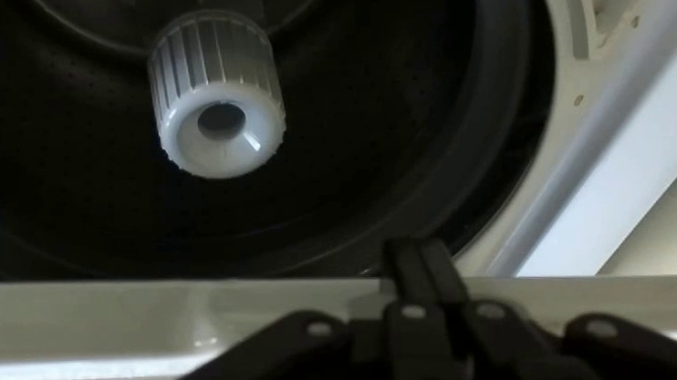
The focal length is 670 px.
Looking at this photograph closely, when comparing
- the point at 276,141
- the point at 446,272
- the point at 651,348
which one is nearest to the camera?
the point at 651,348

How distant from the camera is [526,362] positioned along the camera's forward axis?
106 millimetres

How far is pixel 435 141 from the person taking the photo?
56.3cm

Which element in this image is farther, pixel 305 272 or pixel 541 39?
pixel 305 272

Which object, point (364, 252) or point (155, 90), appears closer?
point (155, 90)

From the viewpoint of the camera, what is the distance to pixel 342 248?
639 millimetres

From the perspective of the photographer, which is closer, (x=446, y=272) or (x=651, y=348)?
(x=651, y=348)

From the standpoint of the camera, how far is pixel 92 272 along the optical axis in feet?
1.848

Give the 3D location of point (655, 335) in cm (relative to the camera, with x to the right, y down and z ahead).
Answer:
(5.6, 2.6, 12.3)

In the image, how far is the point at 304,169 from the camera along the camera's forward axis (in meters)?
0.603

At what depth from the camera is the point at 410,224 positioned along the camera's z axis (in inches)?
23.64

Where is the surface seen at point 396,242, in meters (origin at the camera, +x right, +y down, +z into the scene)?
(0.014, 0.013, 0.165)

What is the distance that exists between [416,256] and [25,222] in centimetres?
45.7

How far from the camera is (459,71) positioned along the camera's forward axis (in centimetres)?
51.4

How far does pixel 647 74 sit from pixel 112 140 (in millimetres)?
396

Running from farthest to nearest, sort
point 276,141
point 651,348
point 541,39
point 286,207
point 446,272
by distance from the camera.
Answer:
point 286,207, point 276,141, point 541,39, point 446,272, point 651,348

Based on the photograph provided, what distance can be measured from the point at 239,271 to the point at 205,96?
21.2cm

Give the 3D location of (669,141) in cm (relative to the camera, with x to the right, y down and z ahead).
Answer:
(23.6, -3.4, 50.3)

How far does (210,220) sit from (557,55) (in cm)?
33.3

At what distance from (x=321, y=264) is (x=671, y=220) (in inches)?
12.27

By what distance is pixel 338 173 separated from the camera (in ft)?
1.999

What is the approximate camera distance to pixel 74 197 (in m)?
0.544

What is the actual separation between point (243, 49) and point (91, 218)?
0.660 ft
